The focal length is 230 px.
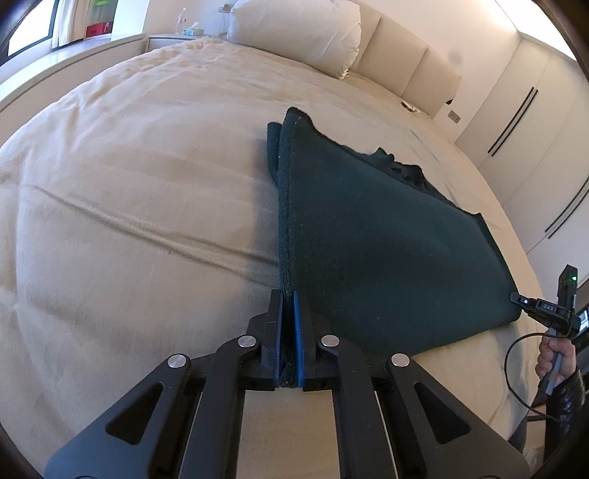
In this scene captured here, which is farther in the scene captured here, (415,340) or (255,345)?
(415,340)

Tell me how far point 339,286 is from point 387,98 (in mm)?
1420

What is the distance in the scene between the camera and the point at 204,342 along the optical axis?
11.5 centimetres

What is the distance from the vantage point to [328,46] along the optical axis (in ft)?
2.410

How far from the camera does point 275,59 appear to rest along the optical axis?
2.170ft

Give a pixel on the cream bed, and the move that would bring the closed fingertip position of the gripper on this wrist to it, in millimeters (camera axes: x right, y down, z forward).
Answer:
(147, 206), offset (-105, -59, 16)

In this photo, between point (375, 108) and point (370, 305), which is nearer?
point (370, 305)

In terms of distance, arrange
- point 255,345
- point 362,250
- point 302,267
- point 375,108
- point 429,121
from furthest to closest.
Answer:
point 429,121 > point 375,108 > point 362,250 > point 302,267 > point 255,345

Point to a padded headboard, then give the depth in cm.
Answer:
(409, 66), 129.0 cm

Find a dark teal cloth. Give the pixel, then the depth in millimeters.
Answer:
(375,235), 208 millimeters

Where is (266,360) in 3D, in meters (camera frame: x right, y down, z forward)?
(-0.008, 0.042, 0.072)

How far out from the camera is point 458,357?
0.192 m

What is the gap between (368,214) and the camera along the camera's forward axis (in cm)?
22.2

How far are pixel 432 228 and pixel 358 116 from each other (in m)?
0.391

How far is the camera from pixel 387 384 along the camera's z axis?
0.198ft

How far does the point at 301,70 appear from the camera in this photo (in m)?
0.662

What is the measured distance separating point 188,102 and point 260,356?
12.49 inches

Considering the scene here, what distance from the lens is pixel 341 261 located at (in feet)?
0.575

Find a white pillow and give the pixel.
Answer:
(298, 33)

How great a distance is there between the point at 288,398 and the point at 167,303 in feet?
0.302

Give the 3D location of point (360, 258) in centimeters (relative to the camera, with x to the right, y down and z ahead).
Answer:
(6.1, 1.6, 18.7)
